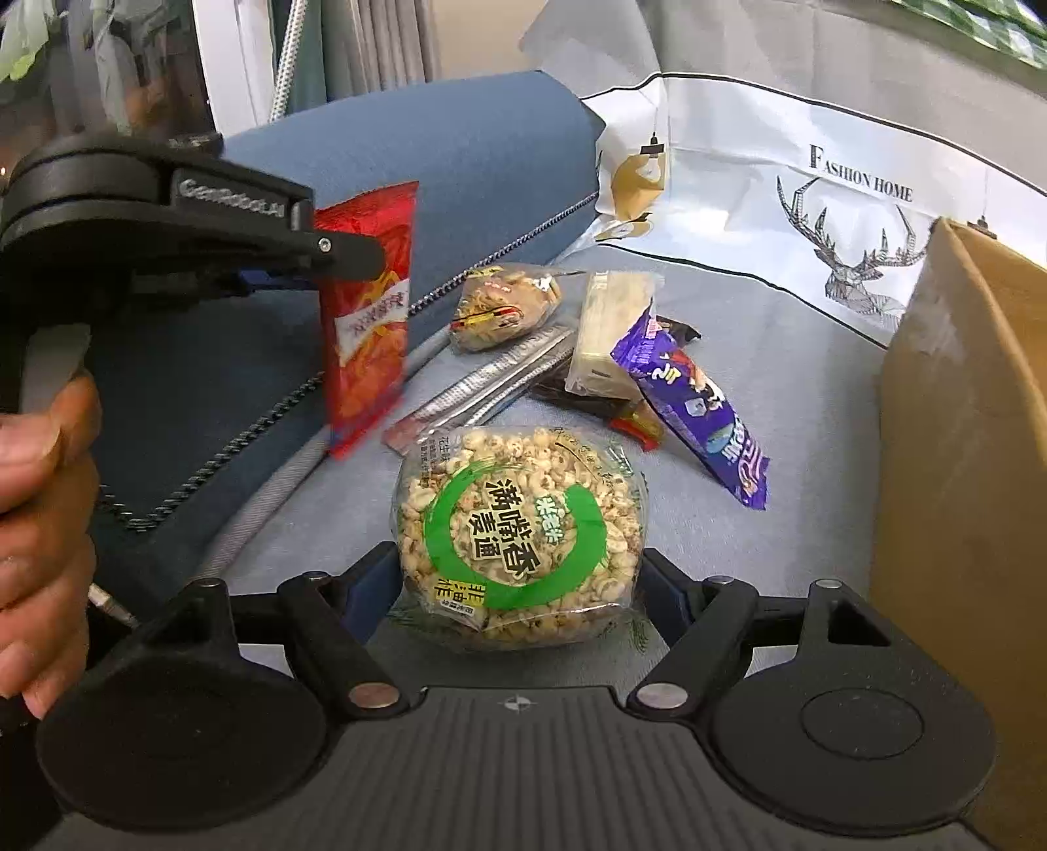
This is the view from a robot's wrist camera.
In the photo, is the blue armrest seen at 419,171 right or left of the purple packet seen at 693,406?
A. left
B. right
Answer:
A
Getting the red snack packet seen at 369,314 to the grey cushion seen at 773,406 means moving it which way on screen, right or left?
A. left
B. right
Answer:
B
To move the silver stick pack seen at 491,383 onto the spot where the red snack packet seen at 369,314 is, which way and how far in camera left/right, up/down and forward/back?
A. 1.9 in to the right / 0.8 in up / 3.4 in back
B. 1.9 in to the right / 0.8 in down / 3.4 in back
C. 1.9 in to the left / 0.8 in down / 3.4 in back
D. 1.9 in to the left / 0.8 in up / 3.4 in back
Answer:
D
The noodle-like brown snack seen at 504,304 doesn't move, so does the round puffed-grain cake seen at 519,534 have to travel farther from the camera or closer to the camera to get to it?
A. closer
B. farther
Answer:
B
Hey, quick question: would the round puffed-grain cake seen at 519,534 be too wide for the gripper if the fingers open to 4 in?
A. No
B. Yes
Answer:
A
